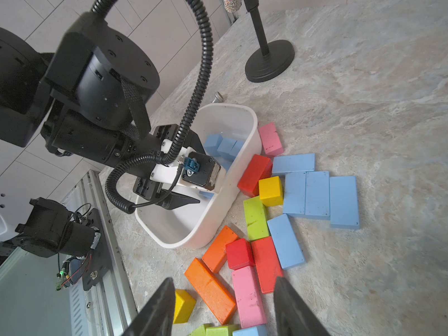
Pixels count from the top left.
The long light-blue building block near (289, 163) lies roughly 9.1 inches from the fingertips.
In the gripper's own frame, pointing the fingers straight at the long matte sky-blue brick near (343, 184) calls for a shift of 6.0 inches to the right and 1.1 inches down.
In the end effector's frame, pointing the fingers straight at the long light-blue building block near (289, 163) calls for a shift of 3.9 inches to the right and 1.0 inches down.
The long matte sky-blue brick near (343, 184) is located 8.5 inches from the end effector's fingertips.
